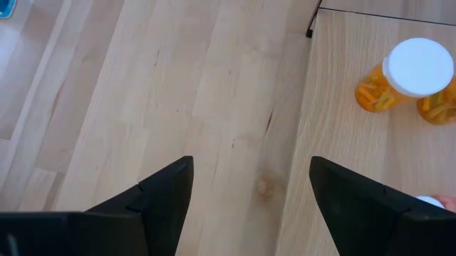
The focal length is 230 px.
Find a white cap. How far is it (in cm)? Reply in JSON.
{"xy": [418, 67], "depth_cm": 17.1}
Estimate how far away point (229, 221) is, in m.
0.27
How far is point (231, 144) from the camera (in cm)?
28.5
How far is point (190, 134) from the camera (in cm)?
29.2
